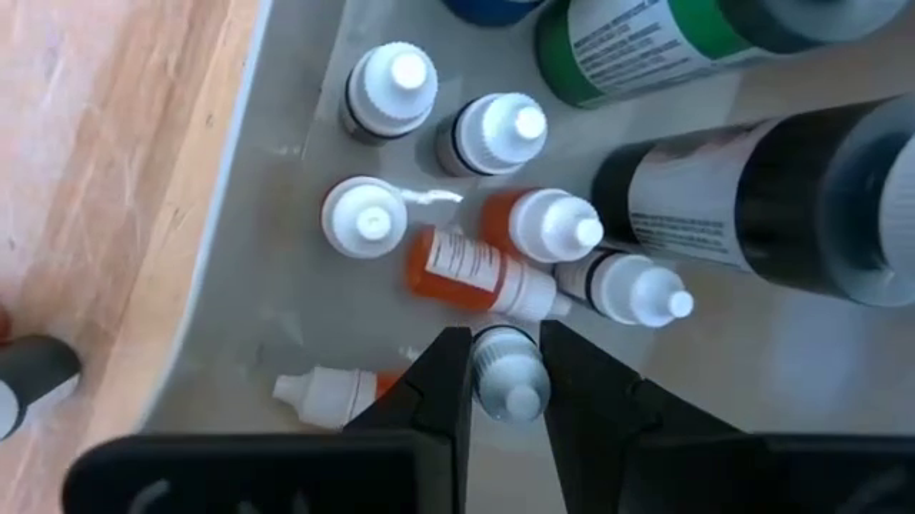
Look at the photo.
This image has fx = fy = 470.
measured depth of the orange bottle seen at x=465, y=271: 0.124m
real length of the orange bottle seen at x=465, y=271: 0.049m
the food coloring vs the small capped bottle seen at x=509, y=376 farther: the food coloring
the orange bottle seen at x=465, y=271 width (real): 0.018m
